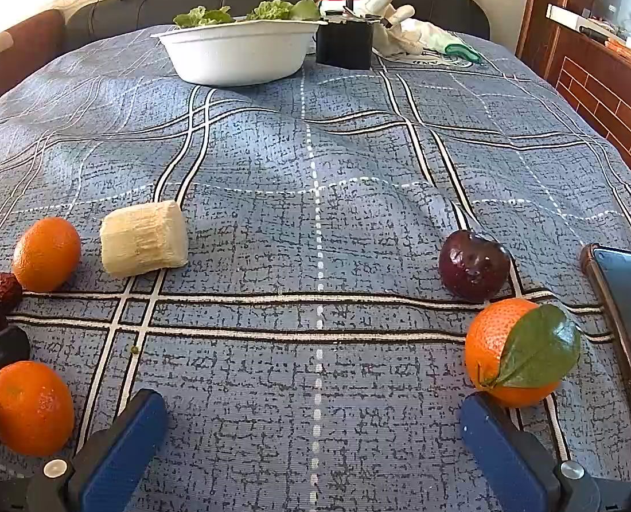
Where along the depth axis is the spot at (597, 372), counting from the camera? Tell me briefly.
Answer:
The depth at the spot at (597, 372) is 103 mm.
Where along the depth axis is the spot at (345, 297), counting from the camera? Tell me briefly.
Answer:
The depth at the spot at (345, 297) is 137 mm.
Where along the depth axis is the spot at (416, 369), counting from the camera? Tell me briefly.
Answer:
The depth at the spot at (416, 369) is 117 mm.
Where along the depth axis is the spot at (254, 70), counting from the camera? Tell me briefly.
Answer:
The depth at the spot at (254, 70) is 248 mm.
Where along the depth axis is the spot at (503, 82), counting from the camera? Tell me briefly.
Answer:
The depth at the spot at (503, 82) is 311 mm.
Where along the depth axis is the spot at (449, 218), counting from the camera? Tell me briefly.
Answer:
The depth at the spot at (449, 218) is 160 mm.
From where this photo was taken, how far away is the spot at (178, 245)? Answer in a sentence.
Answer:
In this image, the depth of the spot at (178, 245) is roughly 140 mm.
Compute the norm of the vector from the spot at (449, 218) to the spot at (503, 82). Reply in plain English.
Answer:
Straight-line distance, the spot at (449, 218) to the spot at (503, 82): 269 mm.
